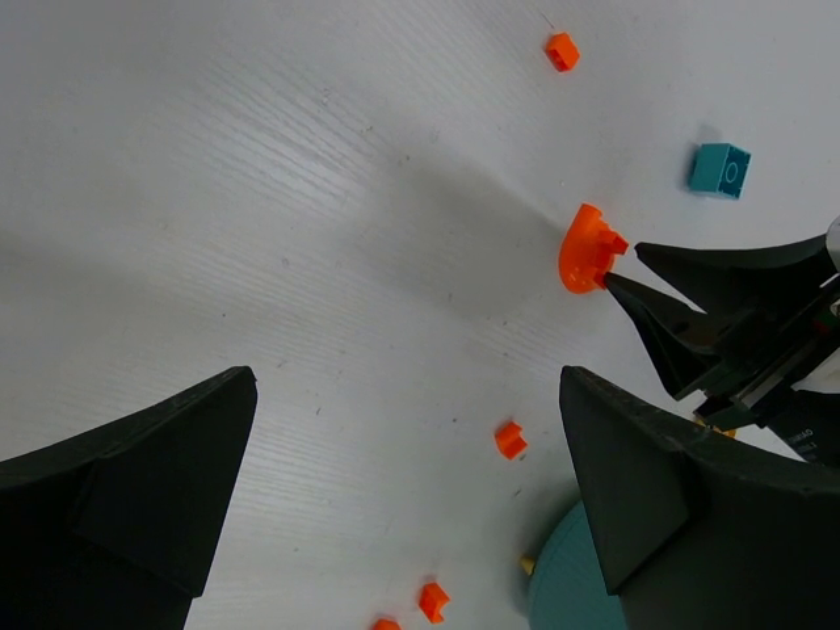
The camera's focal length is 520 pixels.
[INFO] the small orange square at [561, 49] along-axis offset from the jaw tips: 19 cm
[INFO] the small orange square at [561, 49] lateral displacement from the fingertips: 8 cm right
